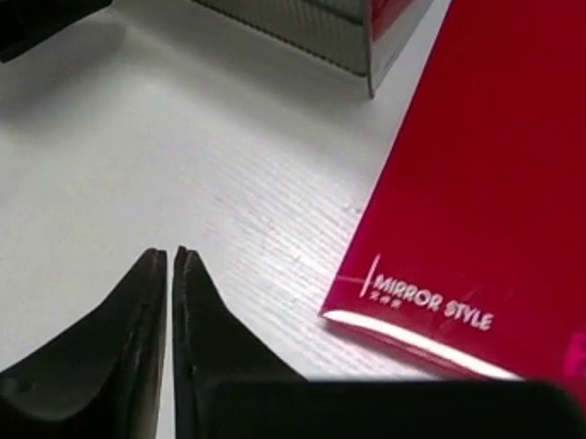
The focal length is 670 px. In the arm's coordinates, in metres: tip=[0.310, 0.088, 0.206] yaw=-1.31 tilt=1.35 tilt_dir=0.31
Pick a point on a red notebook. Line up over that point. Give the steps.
Red notebook: pixel (552, 225)
Going straight down, the gripper lands at: (280, 399)
Error right in the image ≈ 0.131 m
Error up in the image ≈ 0.073 m
Image right, in the arm's axes = (cos(yaw), sin(yaw)) = (cos(-1.31), sin(-1.31)) = (0.258, -0.966)
Image up, in the arm's axes = (-sin(yaw), cos(yaw)) = (0.966, 0.258)
Move = error right × image right + error up × image up = 0.131 × (0.258, -0.966) + 0.073 × (0.966, 0.258) = (0.104, -0.108) m
Goal = tip + move = (0.310, 0.088) + (0.104, -0.108) = (0.414, -0.020) m
Distance to move = √(0.104² + (-0.108)²) = 0.150 m
Lined up before the move (within 0.02 m)? 0.150 ≥ 0.02, so no
